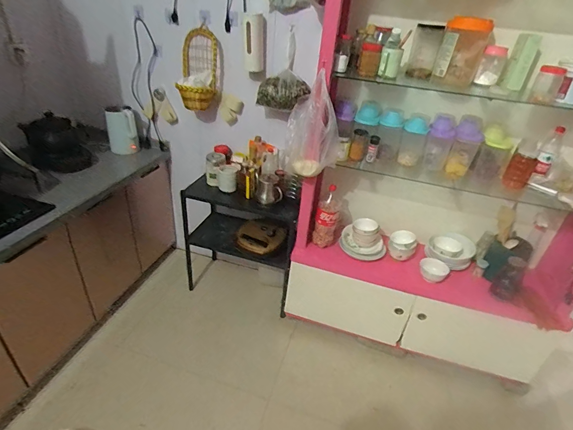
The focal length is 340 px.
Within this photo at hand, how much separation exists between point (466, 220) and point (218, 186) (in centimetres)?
120.6

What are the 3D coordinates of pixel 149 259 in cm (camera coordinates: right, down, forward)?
(-79.2, 26.0, 194.2)

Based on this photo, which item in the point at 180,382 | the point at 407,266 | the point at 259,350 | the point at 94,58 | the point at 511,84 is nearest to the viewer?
the point at 511,84

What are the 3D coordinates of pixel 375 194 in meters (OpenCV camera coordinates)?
(0.442, -0.101, 1.671)

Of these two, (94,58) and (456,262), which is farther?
(94,58)

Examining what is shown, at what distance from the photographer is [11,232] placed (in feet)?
3.649

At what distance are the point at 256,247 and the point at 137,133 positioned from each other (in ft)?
2.843

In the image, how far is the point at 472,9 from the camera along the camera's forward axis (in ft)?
3.997

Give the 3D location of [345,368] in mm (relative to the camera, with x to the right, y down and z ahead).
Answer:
(292, 758, 1654)

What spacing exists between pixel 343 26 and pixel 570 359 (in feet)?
6.522

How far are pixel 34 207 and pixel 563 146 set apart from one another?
1.940 metres

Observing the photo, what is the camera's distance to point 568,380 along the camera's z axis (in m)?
1.642

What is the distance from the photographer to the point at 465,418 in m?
1.453

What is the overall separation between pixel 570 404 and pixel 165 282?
2.108 meters

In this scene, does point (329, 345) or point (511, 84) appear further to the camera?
point (329, 345)

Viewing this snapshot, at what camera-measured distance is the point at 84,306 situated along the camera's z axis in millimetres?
1460

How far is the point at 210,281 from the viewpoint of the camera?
6.546 ft

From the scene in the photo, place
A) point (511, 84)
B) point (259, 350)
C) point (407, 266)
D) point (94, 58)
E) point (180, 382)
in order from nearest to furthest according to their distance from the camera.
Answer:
point (511, 84) → point (180, 382) → point (407, 266) → point (259, 350) → point (94, 58)

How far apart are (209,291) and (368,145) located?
123.9cm

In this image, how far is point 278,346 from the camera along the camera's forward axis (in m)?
1.805

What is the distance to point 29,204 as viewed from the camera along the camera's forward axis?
45.51 inches

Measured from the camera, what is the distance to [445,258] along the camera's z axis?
4.890ft

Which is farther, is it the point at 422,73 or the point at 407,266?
the point at 407,266
